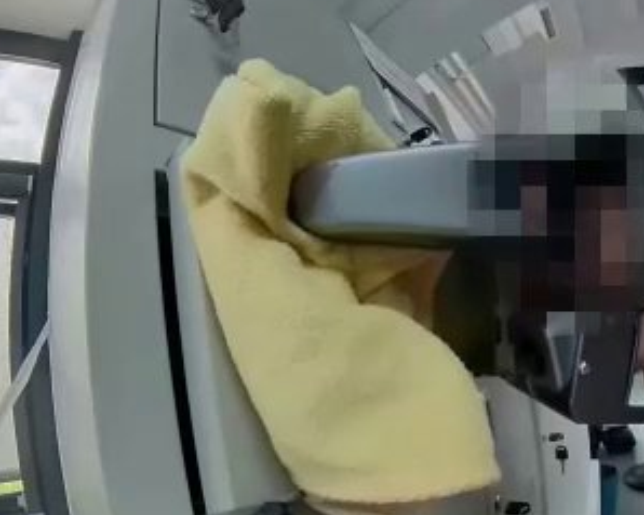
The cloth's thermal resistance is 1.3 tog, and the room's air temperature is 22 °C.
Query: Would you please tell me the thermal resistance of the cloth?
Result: The cloth's thermal resistance is 1.3 tog.
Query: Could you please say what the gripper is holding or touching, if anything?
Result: A towel-like cloth
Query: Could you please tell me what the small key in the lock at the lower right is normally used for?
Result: Locking and unlocking
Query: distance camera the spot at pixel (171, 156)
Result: 14.6 cm
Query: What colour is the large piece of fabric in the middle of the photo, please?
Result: The fabric is pale yellow.
